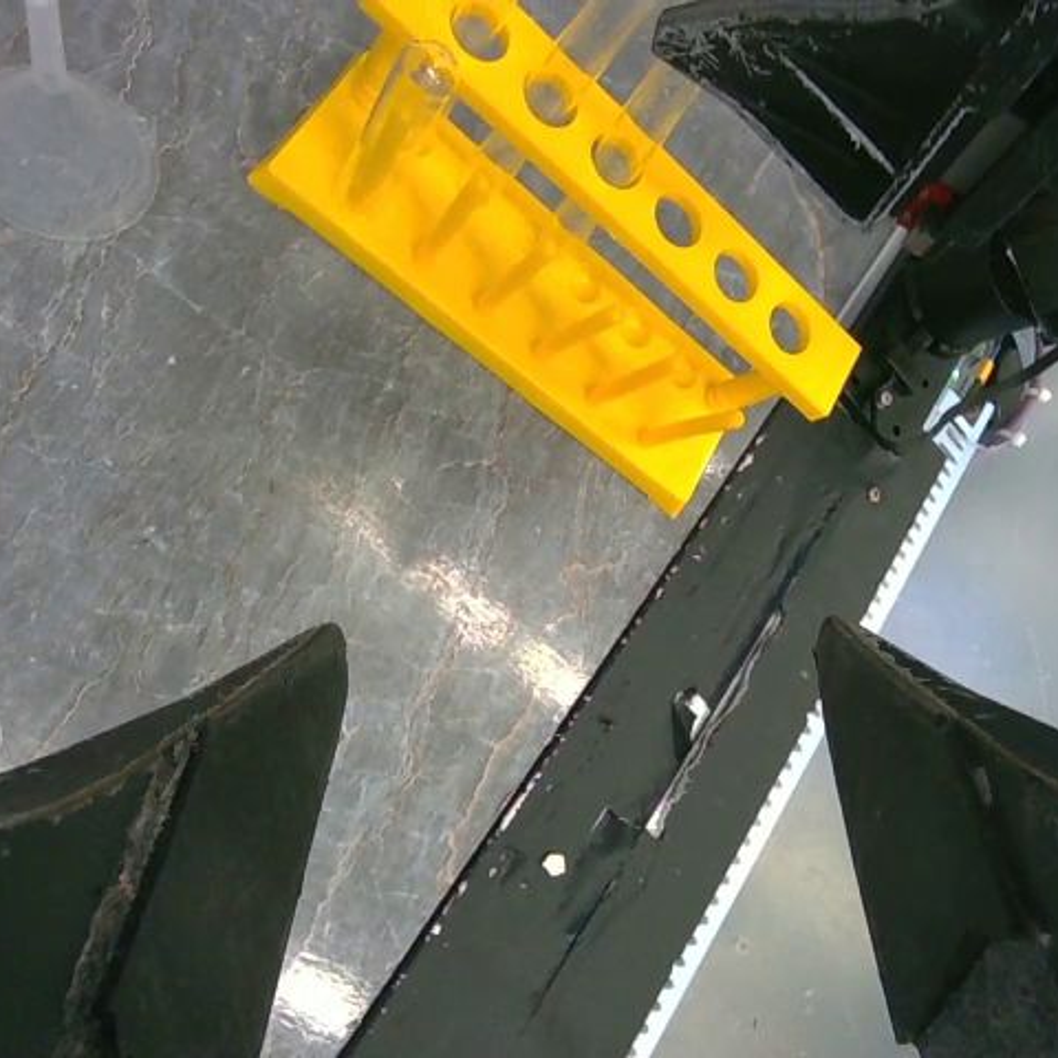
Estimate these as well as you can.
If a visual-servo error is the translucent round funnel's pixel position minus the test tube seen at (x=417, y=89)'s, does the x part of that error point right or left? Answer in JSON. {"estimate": "left"}
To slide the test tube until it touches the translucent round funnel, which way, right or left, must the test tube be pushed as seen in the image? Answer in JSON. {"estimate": "left"}
